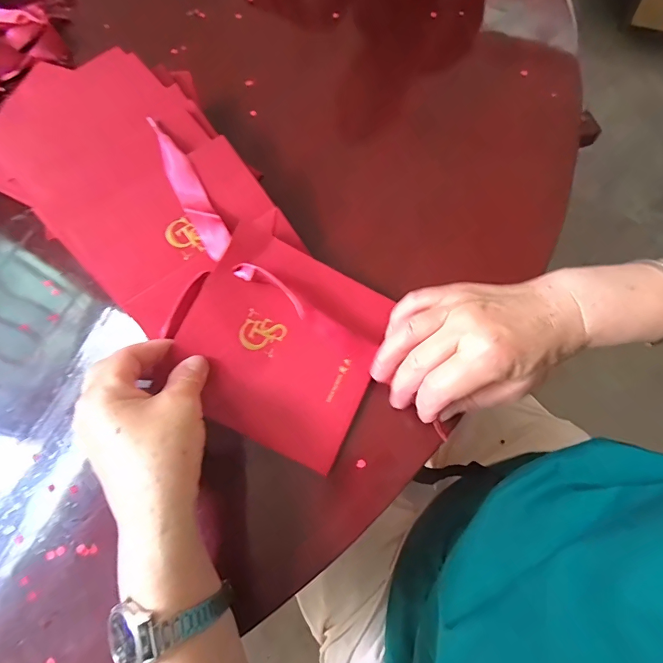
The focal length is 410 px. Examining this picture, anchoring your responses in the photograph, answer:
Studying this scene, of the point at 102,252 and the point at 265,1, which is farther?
the point at 265,1

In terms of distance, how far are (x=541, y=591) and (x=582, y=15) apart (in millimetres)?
2552

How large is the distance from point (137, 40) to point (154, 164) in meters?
0.251

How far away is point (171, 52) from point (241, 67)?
8.6 cm

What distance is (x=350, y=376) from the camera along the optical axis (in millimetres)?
305

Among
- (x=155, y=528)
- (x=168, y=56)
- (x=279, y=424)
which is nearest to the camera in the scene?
(x=155, y=528)

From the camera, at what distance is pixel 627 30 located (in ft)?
5.951

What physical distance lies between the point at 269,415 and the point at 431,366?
0.118 m

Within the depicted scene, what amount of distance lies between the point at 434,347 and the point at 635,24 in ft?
7.762

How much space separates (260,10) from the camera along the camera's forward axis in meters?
0.454

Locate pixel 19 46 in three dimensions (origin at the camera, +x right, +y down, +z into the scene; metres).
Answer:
(-0.330, -0.302, 0.436)

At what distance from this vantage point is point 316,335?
308 millimetres

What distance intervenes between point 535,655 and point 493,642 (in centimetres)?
2.7

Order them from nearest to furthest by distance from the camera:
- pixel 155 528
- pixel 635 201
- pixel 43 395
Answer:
pixel 155 528 < pixel 43 395 < pixel 635 201

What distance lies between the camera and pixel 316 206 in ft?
1.297

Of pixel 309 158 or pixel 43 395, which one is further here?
pixel 43 395

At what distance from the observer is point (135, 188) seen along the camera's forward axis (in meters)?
0.311

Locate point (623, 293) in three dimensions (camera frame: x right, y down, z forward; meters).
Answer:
(0.185, -0.024, 0.262)

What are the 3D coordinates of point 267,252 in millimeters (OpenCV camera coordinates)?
(-47, -58, 304)

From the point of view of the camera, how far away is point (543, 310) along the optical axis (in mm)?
260

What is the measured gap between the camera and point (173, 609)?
200 mm

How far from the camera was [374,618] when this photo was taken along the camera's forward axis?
409mm

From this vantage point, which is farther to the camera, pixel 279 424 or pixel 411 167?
pixel 411 167
